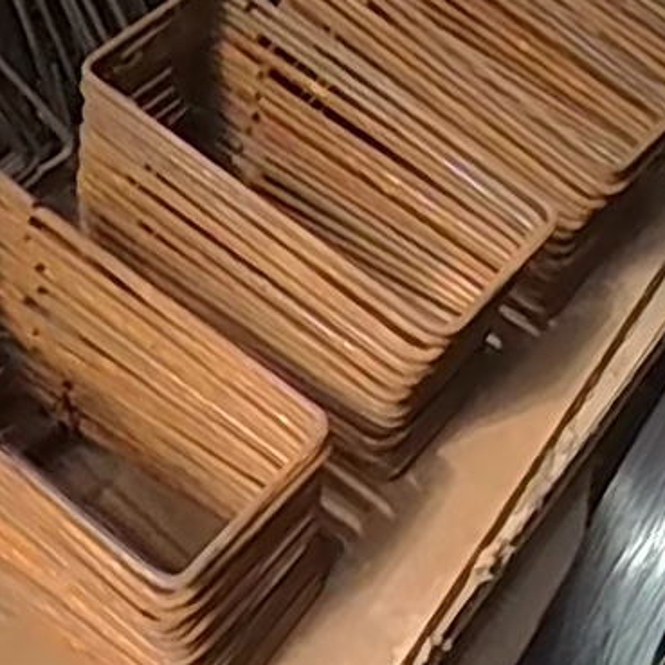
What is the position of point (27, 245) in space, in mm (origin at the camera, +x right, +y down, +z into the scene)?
(-131, -37, 475)

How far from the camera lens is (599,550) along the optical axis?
92.8 centimetres

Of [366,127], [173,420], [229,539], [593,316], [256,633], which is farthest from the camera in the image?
[593,316]

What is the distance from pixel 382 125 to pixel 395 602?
0.220 metres

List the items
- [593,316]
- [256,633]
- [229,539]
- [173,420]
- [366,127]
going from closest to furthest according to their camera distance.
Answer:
[229,539], [256,633], [173,420], [366,127], [593,316]

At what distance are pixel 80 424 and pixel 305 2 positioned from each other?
240 mm

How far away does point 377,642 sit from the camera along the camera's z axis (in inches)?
19.19

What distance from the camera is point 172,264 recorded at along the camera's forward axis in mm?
527

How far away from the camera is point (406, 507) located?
0.535 m

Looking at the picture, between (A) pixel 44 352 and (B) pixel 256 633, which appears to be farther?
(A) pixel 44 352

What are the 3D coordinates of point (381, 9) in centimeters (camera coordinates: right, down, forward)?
(2.3, -15.9, 55.5)

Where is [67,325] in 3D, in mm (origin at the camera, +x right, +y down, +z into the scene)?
(-119, -3, 495)

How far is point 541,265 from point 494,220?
7.1 cm

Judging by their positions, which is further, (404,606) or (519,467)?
(519,467)

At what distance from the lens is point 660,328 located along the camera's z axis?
644 mm

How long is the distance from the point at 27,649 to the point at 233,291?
18.1 centimetres

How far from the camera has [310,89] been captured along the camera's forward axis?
540 millimetres

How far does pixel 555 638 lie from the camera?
0.932 m

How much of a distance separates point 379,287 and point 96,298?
0.175m

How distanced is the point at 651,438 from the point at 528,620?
9.92 inches

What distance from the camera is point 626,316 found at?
63.3 centimetres

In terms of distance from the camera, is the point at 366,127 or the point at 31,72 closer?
the point at 366,127

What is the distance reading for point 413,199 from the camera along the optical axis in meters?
0.542
